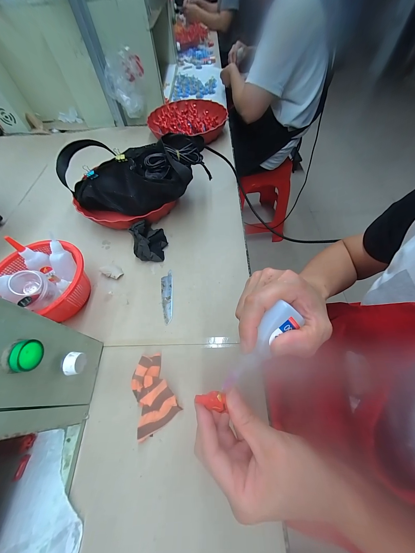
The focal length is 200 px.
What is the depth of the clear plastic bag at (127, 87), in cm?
62.8
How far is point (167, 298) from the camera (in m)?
0.366
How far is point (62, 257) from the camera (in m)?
0.337
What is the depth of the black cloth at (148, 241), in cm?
41.1
